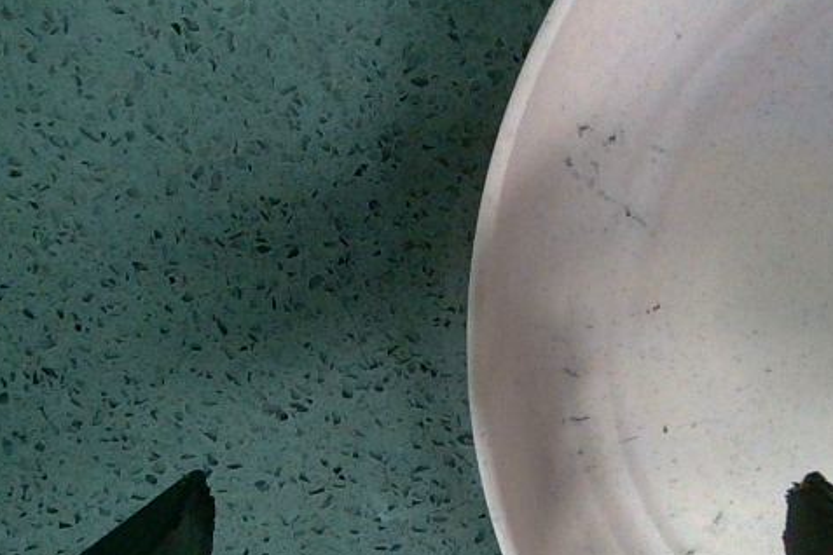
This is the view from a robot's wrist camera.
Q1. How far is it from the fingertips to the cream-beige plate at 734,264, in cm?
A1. 7.4cm

